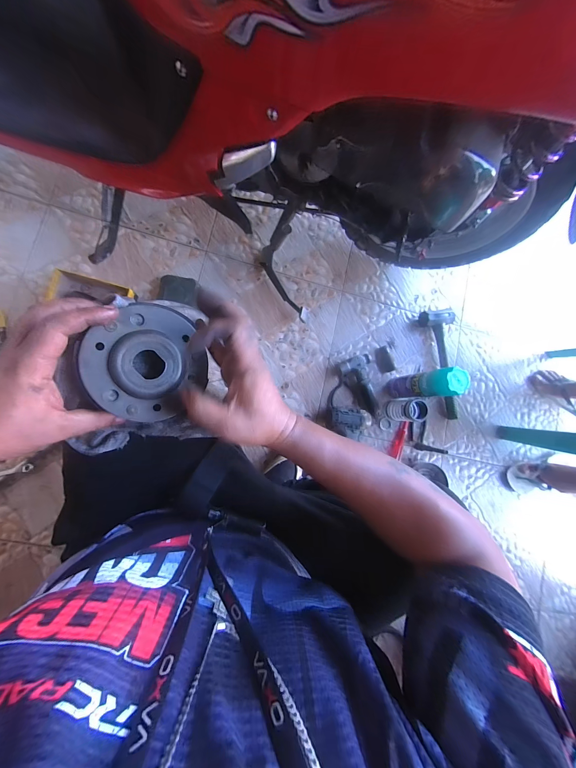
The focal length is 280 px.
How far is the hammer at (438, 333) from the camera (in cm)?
87.0
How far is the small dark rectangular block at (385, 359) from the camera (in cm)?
84.0
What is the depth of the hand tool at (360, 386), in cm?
81.5
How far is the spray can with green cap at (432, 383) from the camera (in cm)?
73.7
